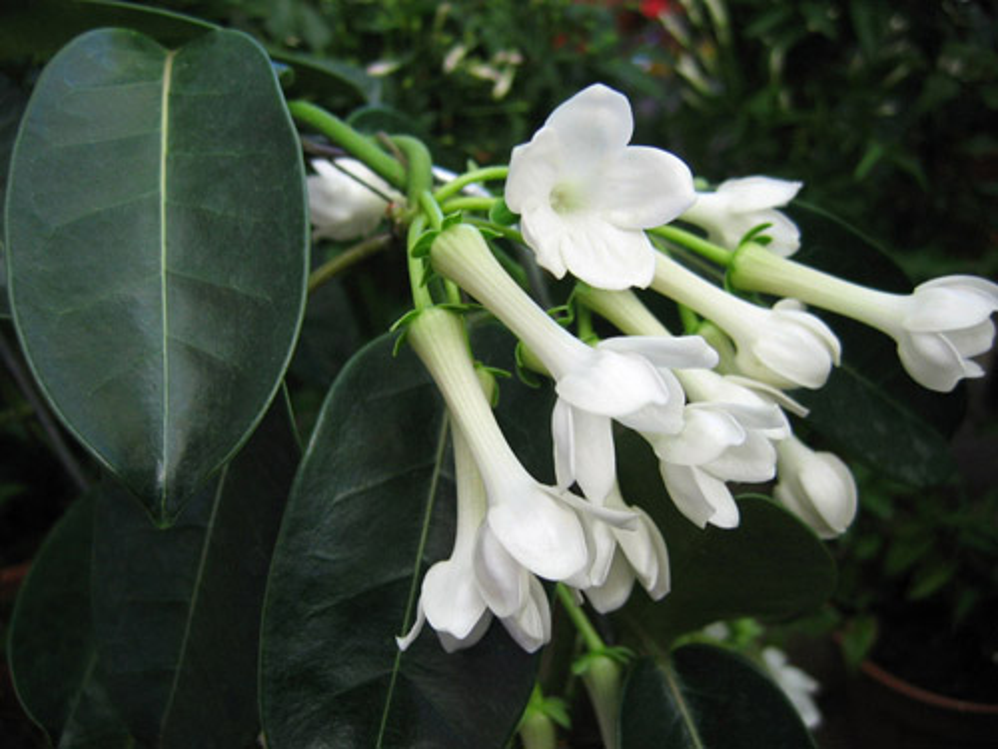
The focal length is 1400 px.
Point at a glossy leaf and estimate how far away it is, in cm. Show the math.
Location: (875, 370)
Edge pixels: (819, 210), (913, 484)
Span in pixels = √((913 - 819)² + (484 - 210)²) = 290 px
Actual span ≈ 5.4 cm
Depth = focal length · actual span / span in pixels = 1400 · 5.4 / 290 = 26.1 cm
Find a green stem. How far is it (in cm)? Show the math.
Location: (350, 140)
Edge pixels: (290, 102), (404, 178)
Span in pixels = √((404 - 290)² + (178 - 102)²) = 137 px
Actual span ≈ 2.4 cm
Depth = focal length · actual span / span in pixels = 1400 · 2.4 / 137 = 24.5 cm
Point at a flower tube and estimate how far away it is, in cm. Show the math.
Location: (577, 366)
Edge pixels: (440, 236), (671, 432)
Span in pixels = √((671 - 440)² + (432 - 236)²) = 303 px
Actual span ≈ 4.1 cm
Depth = focal length · actual span / span in pixels = 1400 · 4.1 / 303 = 18.9 cm
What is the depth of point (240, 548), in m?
0.236
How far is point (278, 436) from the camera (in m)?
0.234
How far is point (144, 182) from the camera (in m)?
0.211
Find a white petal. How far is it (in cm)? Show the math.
Location: (665, 350)
Edge pixels: (599, 342), (715, 356)
Span in pixels = √((715 - 599)² + (356 - 342)²) = 117 px
Actual span ≈ 1.6 cm
Depth = focal length · actual span / span in pixels = 1400 · 1.6 / 117 = 19.1 cm
